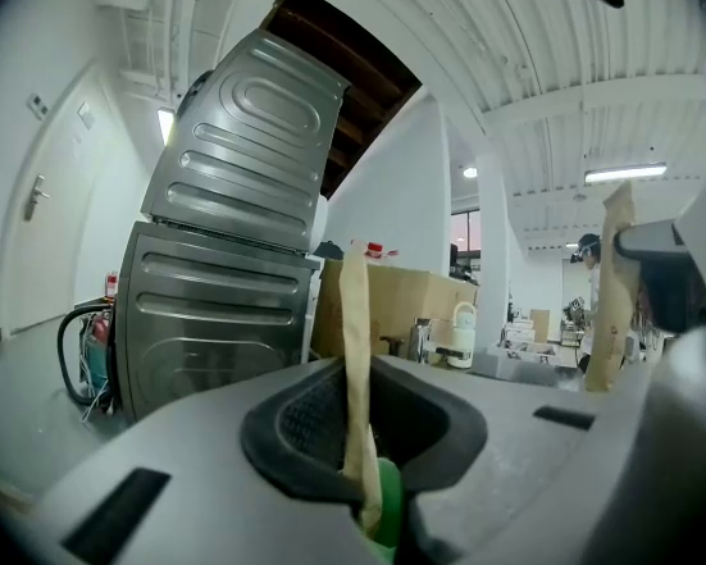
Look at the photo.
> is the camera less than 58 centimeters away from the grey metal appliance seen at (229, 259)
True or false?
true
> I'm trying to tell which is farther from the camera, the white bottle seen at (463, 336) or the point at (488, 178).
The point at (488, 178) is more distant.
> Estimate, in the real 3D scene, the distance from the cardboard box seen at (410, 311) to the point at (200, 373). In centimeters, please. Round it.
Best guess: 60 centimeters.
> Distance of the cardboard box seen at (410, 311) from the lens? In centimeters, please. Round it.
Depth: 56 centimeters.
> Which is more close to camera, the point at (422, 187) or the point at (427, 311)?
the point at (427, 311)
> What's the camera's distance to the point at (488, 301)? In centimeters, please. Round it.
152 centimeters from the camera.
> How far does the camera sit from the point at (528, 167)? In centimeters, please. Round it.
I'd say 176 centimeters.
